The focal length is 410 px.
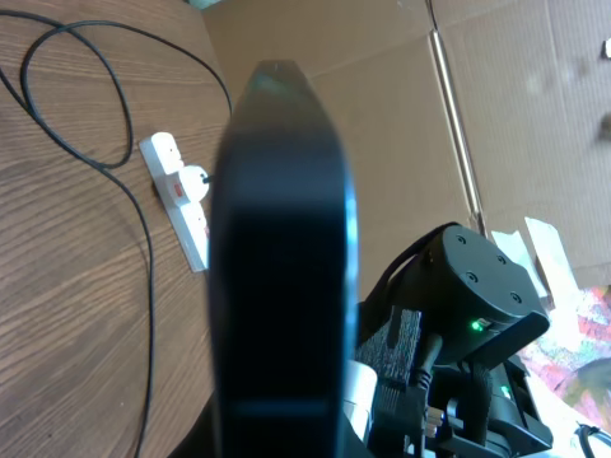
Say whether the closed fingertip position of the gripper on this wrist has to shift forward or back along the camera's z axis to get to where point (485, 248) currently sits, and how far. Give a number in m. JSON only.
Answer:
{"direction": "forward", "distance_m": 0.128}

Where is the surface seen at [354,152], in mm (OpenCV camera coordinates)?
(106, -169, 915)

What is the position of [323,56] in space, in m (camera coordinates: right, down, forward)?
(0.038, -0.361, 0.867)

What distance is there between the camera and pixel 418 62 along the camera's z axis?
83.4 centimetres

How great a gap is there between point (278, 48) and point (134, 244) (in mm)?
578

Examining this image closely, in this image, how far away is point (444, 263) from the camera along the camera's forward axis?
19.8cm

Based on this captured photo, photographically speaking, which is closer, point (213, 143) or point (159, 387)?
point (159, 387)

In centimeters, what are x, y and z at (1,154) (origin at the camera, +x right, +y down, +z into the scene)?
(-27.7, -6.8, 36.0)

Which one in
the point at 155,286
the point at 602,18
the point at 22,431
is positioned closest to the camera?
the point at 22,431

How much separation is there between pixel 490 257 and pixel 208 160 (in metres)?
0.606

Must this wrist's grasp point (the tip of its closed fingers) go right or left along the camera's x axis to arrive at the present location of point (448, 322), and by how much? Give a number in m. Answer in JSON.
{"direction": "right", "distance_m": 0.075}

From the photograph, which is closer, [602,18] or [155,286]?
[155,286]

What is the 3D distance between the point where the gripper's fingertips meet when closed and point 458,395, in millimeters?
179

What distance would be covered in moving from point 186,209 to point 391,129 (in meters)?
0.495

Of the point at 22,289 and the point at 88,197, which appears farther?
the point at 88,197

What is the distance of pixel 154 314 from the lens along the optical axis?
50.2 centimetres

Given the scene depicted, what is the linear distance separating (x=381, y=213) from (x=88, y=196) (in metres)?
0.646

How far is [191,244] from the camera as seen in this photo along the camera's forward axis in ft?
1.953

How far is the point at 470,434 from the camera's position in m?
0.231

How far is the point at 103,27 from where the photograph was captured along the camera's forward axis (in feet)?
1.816

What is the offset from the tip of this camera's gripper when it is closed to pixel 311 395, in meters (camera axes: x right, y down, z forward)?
(0.007, -0.014, -0.045)

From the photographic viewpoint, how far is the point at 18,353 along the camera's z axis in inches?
12.94

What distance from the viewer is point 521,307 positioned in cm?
20.4

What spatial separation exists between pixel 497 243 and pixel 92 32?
0.845m

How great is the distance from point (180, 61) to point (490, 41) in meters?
0.583

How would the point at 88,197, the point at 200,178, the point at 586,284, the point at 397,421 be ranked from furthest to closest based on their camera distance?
the point at 586,284, the point at 200,178, the point at 88,197, the point at 397,421

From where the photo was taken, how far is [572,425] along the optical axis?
0.956 feet
